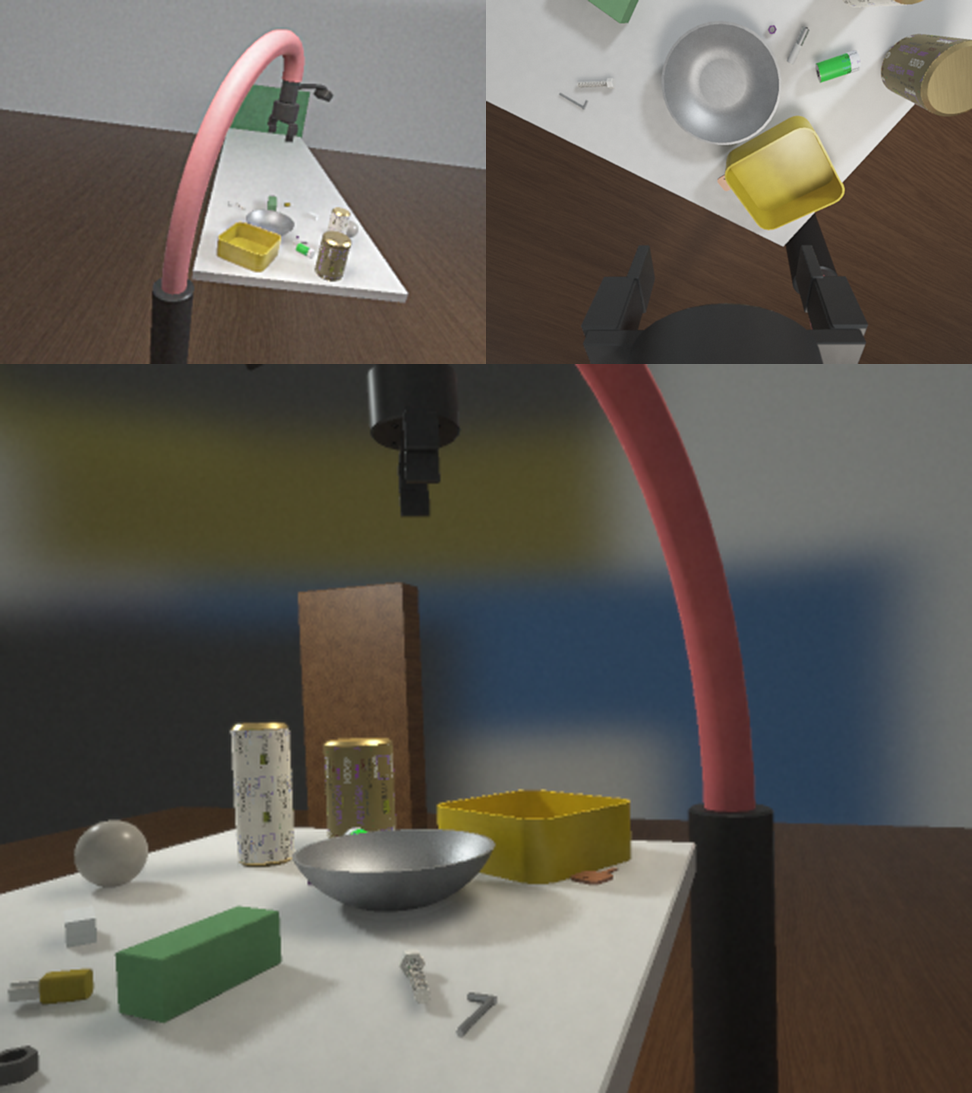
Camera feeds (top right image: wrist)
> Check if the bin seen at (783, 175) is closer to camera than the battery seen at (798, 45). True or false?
false
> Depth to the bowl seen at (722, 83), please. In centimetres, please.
40.3 cm
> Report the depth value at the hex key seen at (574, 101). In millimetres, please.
426 mm
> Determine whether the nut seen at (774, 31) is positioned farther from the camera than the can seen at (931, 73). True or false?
true
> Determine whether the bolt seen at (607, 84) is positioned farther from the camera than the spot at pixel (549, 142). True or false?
false
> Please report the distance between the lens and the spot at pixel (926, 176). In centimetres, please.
128.8 cm
